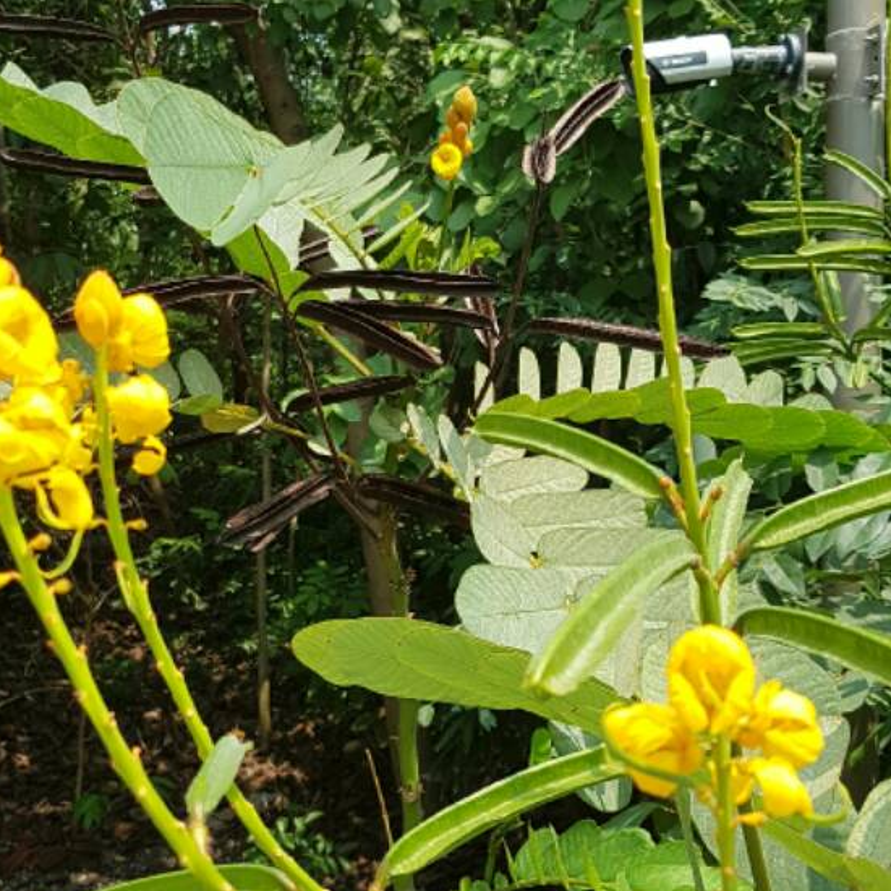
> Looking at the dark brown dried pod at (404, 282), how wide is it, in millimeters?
15 mm
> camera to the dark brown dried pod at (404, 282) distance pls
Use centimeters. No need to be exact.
150 cm
